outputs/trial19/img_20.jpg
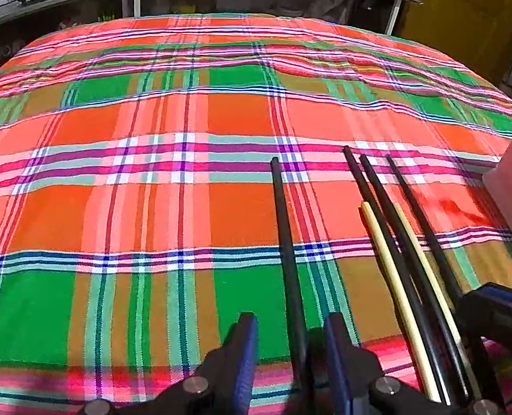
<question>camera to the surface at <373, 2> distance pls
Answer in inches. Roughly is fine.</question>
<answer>48 in.</answer>
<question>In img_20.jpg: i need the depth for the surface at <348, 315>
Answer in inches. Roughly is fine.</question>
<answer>5 in.</answer>
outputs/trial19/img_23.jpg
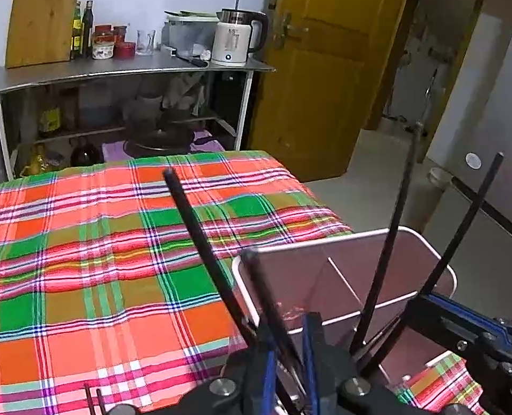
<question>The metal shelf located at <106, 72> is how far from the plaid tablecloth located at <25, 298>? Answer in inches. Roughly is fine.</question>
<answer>38 in.</answer>
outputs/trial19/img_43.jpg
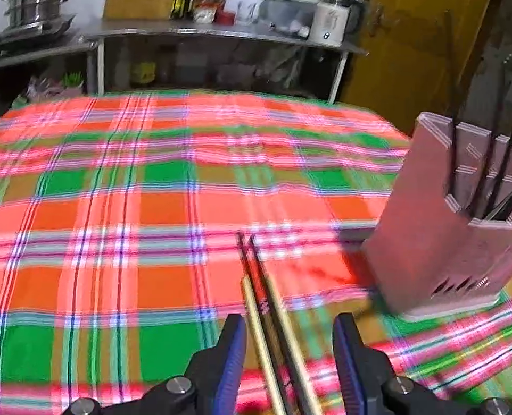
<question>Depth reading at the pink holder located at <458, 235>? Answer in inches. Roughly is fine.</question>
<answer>7 in.</answer>
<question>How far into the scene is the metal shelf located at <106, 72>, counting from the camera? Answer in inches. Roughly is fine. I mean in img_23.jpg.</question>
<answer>39 in.</answer>
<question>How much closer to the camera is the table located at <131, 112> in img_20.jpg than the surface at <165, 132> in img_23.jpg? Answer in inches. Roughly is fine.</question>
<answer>44 in.</answer>
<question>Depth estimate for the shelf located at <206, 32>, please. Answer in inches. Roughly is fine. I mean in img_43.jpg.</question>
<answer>43 in.</answer>
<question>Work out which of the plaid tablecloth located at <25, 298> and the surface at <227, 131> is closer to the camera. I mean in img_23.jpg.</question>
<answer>The plaid tablecloth located at <25, 298>.</answer>
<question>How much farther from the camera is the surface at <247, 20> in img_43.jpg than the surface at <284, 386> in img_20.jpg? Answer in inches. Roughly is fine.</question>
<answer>53 in.</answer>
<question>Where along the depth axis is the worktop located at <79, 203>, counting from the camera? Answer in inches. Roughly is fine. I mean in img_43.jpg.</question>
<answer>11 in.</answer>
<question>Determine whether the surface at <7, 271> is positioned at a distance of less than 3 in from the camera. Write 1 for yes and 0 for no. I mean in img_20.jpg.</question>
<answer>0</answer>
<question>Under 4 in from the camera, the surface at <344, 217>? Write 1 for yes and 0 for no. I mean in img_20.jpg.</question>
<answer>0</answer>
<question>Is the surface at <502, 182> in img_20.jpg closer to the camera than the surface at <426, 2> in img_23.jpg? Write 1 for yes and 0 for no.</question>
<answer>1</answer>
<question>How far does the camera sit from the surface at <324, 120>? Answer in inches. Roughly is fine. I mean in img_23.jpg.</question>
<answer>70 in.</answer>
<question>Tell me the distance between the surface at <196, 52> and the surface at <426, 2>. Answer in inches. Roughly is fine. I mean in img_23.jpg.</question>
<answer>113 in.</answer>
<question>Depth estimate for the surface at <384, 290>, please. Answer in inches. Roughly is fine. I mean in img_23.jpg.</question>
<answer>10 in.</answer>
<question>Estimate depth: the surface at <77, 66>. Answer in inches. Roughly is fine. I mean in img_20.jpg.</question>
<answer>11 in.</answer>
